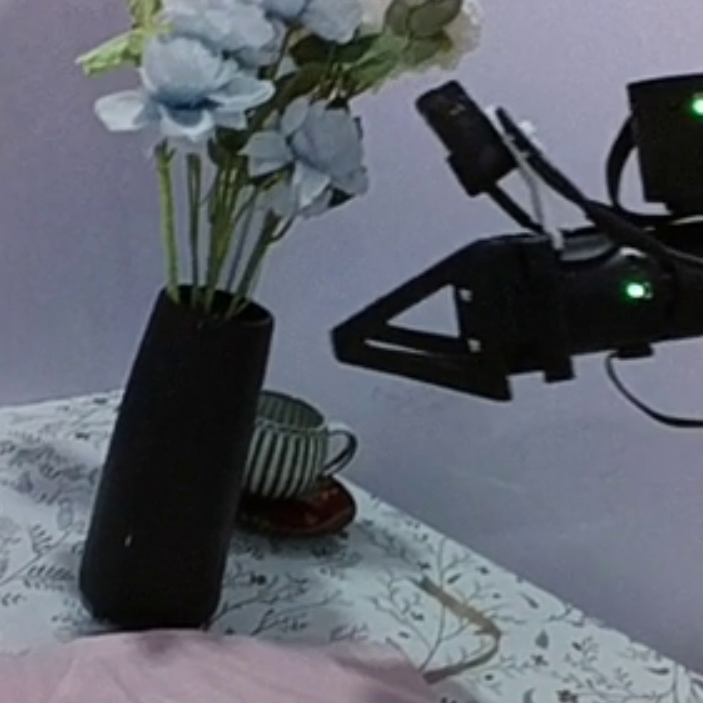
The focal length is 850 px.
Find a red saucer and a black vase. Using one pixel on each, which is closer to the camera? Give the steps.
Red saucer: at (326, 511), depth ~ 74.0 cm
Black vase: at (158, 536), depth ~ 50.1 cm
Compare the depths: 50.1 < 74.0
Closer to the camera: black vase
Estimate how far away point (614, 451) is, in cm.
78.0
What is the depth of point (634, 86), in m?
0.350
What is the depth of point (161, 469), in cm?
48.8
